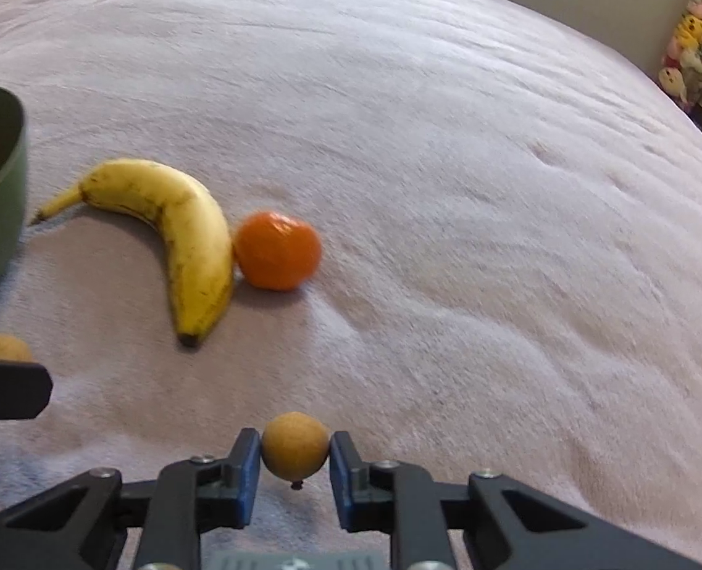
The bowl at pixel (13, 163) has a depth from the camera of 18 cm.
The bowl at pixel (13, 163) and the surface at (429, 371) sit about 24 cm from each other.
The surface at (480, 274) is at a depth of 29 cm.
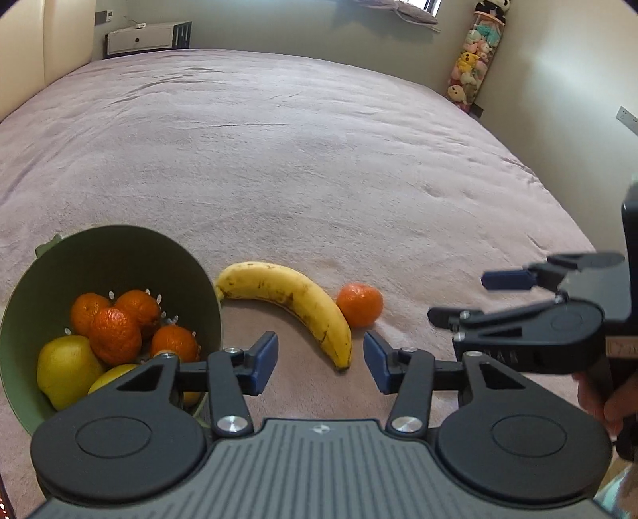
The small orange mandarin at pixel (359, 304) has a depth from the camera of 28 cm.
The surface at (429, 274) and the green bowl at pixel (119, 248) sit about 35 cm from each other.
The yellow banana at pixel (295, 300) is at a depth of 28 cm.
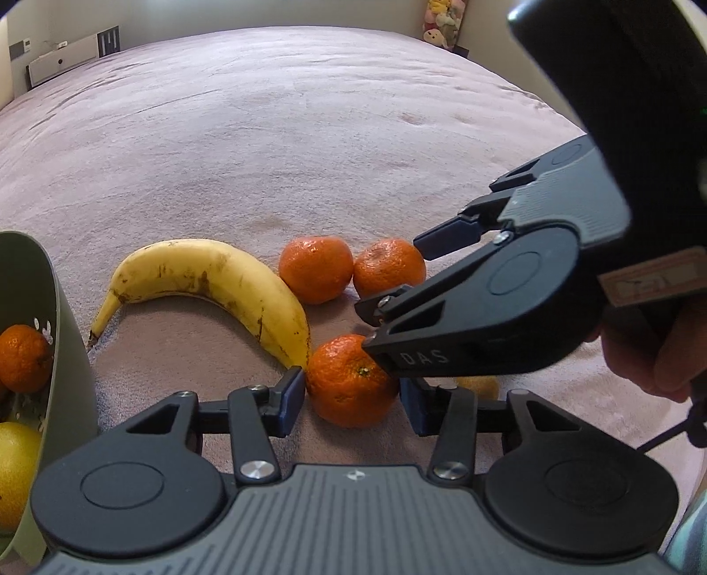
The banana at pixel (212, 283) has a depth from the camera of 19 cm.
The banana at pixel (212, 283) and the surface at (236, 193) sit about 12 cm from each other.
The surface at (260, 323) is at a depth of 17 cm.
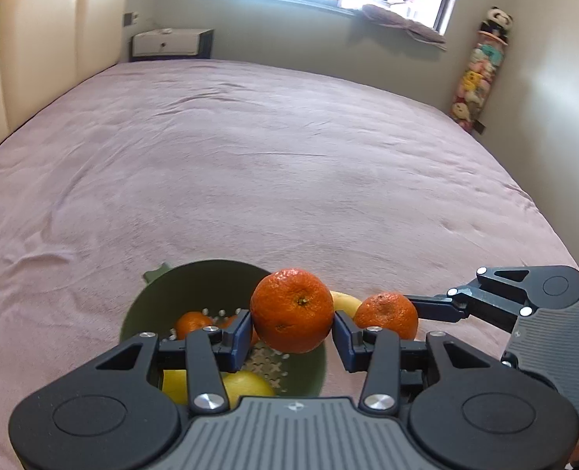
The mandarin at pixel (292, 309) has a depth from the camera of 13 cm.
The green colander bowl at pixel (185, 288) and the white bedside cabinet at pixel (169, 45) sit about 182 cm from each other.
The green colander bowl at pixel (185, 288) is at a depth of 30 cm.
